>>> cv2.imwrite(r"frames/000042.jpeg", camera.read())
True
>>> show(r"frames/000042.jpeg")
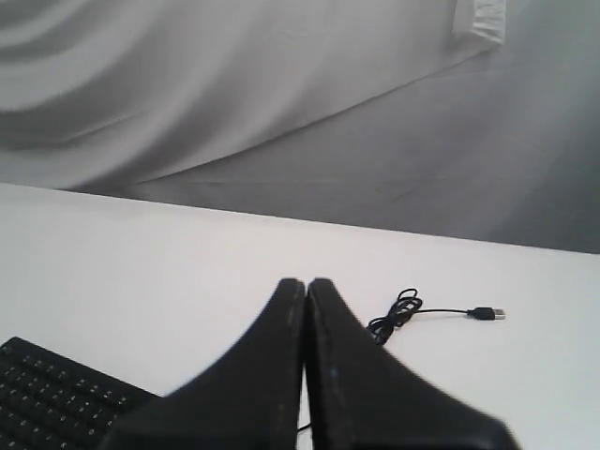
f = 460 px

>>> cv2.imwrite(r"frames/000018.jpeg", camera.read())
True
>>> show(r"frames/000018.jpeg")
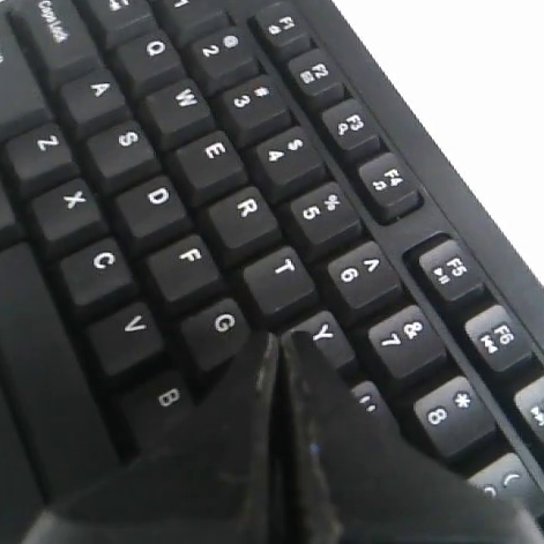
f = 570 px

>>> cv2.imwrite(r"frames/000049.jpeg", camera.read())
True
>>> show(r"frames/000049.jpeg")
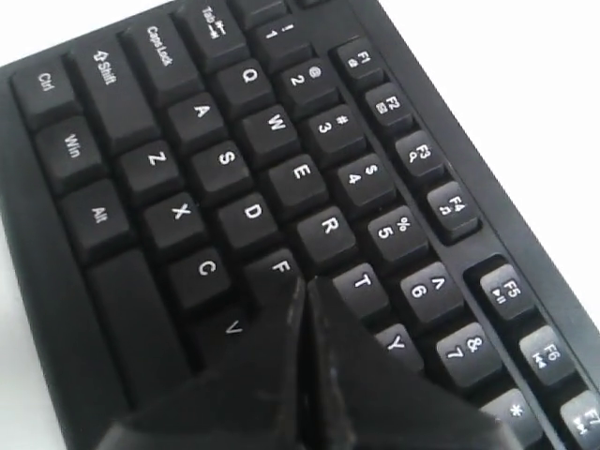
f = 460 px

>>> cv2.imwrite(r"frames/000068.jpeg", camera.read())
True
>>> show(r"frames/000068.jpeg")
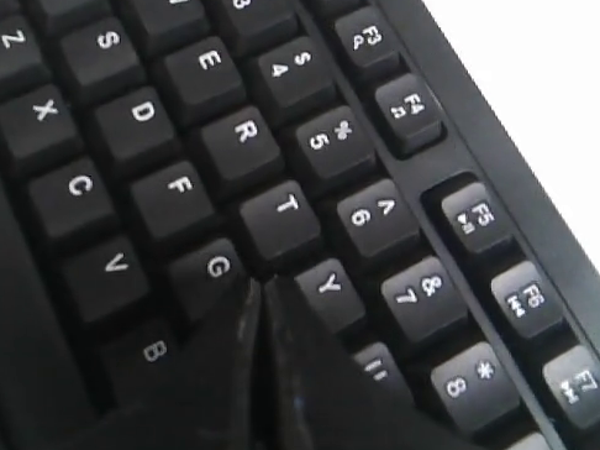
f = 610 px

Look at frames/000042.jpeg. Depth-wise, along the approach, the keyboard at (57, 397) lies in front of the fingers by 26.0 centimetres.
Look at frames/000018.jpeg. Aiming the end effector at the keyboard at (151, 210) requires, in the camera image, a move up.
